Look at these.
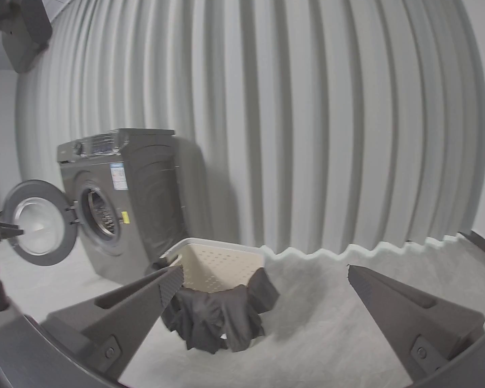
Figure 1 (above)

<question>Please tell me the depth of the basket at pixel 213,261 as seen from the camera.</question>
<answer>76.7 cm</answer>
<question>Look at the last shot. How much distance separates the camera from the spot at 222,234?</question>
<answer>120.4 cm</answer>
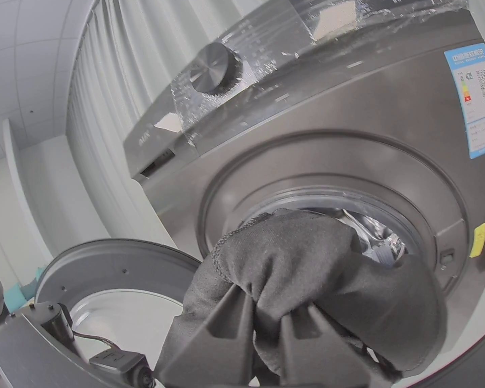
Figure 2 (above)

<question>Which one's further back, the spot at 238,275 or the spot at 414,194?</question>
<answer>the spot at 414,194</answer>
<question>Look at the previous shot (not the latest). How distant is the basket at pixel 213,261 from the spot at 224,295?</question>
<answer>32.3 cm</answer>
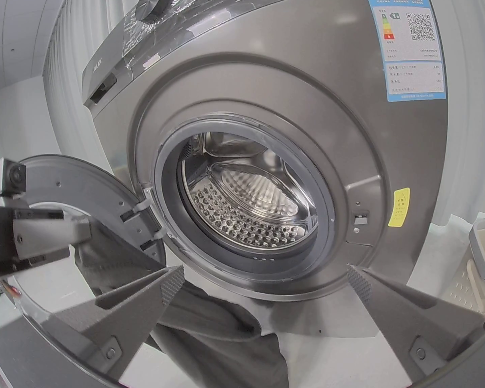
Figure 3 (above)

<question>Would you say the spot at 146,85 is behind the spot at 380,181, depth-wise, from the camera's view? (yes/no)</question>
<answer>yes</answer>
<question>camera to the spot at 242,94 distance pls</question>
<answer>17.8 cm</answer>
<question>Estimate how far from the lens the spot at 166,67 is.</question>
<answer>18.4 cm</answer>
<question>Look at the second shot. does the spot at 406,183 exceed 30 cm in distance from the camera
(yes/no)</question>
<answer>no</answer>
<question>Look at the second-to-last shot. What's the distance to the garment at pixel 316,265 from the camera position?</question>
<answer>7.1 cm</answer>
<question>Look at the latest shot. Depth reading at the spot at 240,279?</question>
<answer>37.9 cm</answer>
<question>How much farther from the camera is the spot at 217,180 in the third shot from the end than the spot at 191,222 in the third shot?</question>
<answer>68.3 cm</answer>
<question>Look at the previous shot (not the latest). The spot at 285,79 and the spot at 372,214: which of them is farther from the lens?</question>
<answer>the spot at 372,214</answer>
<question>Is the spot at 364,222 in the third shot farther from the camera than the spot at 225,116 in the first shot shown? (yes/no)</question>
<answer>no</answer>
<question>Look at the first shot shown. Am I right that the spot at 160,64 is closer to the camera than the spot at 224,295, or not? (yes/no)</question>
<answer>no</answer>
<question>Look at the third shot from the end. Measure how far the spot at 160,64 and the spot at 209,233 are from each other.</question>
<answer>121.3 cm</answer>
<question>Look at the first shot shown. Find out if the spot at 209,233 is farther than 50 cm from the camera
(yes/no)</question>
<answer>yes</answer>
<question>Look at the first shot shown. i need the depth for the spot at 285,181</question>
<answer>98.4 cm</answer>
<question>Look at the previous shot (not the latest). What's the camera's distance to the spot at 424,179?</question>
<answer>12.5 cm</answer>
